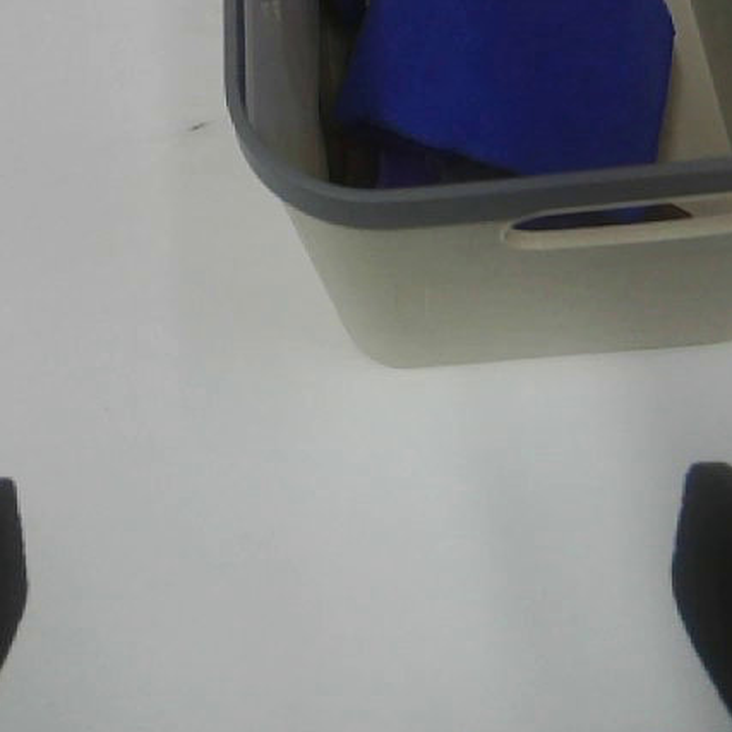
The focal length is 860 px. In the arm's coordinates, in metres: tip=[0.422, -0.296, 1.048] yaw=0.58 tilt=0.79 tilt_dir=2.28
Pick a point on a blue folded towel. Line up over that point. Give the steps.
Blue folded towel: at (506, 40)
Where the gripper would land: (406, 640)
Gap right in the picture ≈ 0.059 m
Gap up in the picture ≈ 0.269 m
Picture right, in the arm's axes = (cos(yaw), sin(yaw)) = (cos(0.58), sin(0.58)) = (0.836, 0.548)
Picture up, in the arm's axes = (-sin(yaw), cos(yaw)) = (-0.548, 0.836)
Move = gap right · picture right + gap up · picture up = 0.059 · (0.836, 0.548) + 0.269 · (-0.548, 0.836) = (-0.098, 0.257) m
Goal = tip + move = (0.422, -0.296) + (-0.098, 0.257) = (0.324, -0.039) m
Distance to move = √((-0.098)² + 0.257²) = 0.275 m
Lined up already (within 0.02 m)? 0.275 ≥ 0.02, so no
